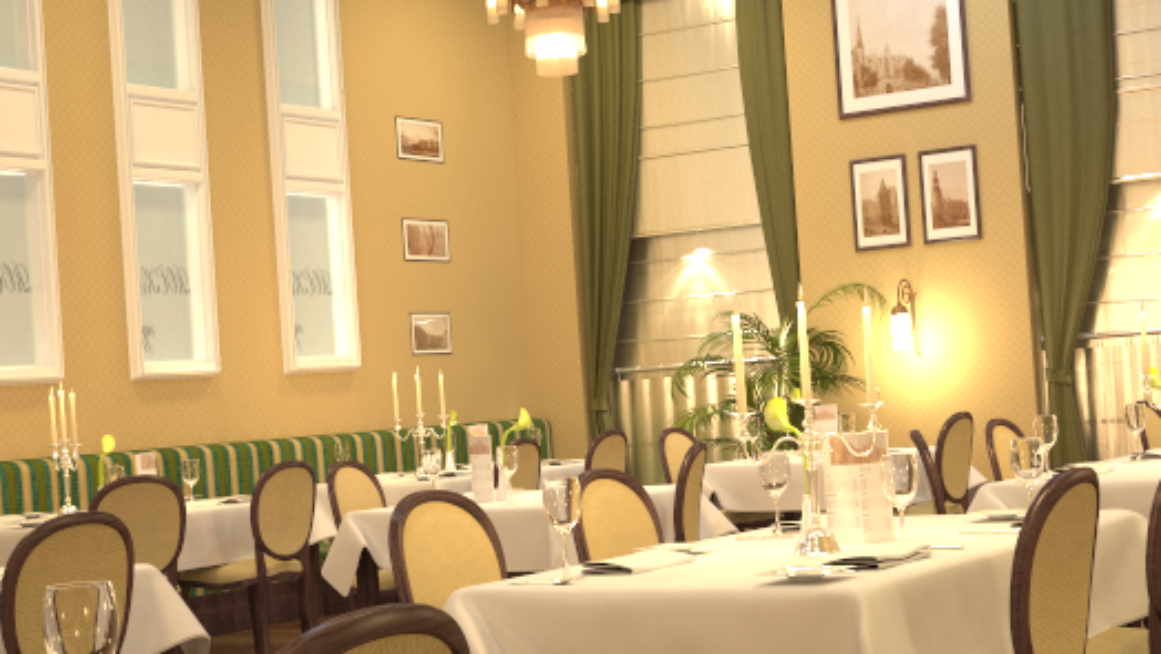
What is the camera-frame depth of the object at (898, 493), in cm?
449.0
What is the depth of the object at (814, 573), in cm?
403.8
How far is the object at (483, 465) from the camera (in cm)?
813.9
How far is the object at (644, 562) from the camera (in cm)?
458.5
